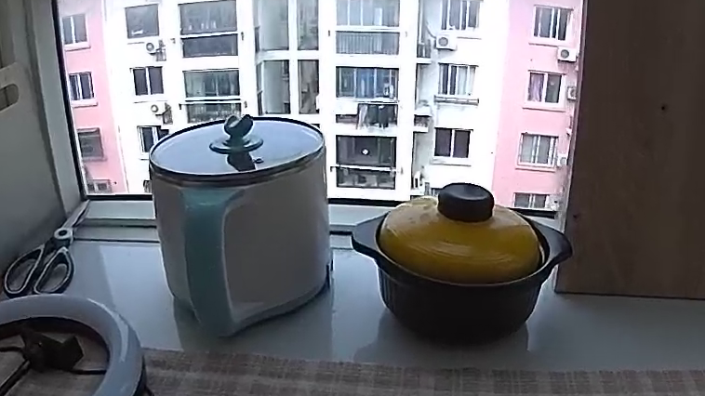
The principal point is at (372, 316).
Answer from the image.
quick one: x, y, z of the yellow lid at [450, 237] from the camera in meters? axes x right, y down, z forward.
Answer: (0.061, -0.038, 0.479)
